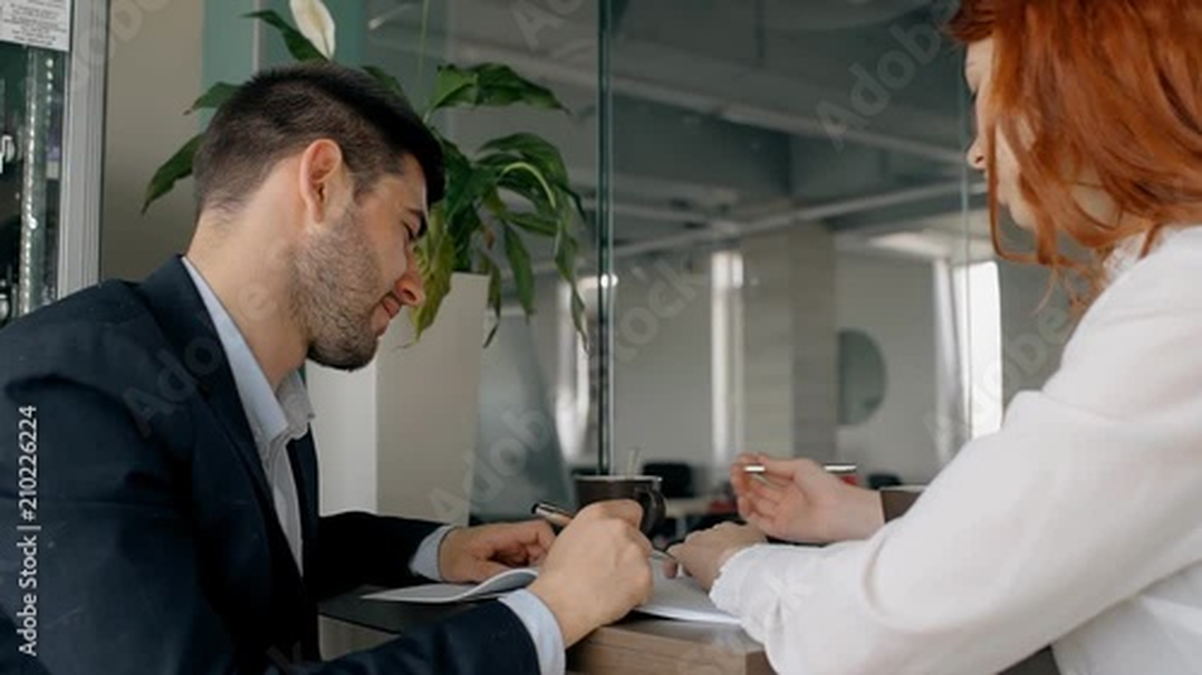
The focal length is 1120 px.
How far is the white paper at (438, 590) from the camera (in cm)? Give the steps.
Edge pixels: (364, 599), (537, 571)
Actual size ≈ 14.6 cm
Apparent size = √((537 - 364)² + (599 - 571)²) = 175 px
Distance from the camera = focal length × actual size / apparent size = 1120 × 14.6 / 175 = 93.4 cm
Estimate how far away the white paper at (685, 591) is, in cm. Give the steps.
Edge pixels: (651, 591), (739, 620)
Actual size ≈ 7.1 cm
Apparent size = √((739 - 651)² + (620 - 591)²) = 93 px
Distance from the camera = focal length × actual size / apparent size = 1120 × 7.1 / 93 = 85.5 cm
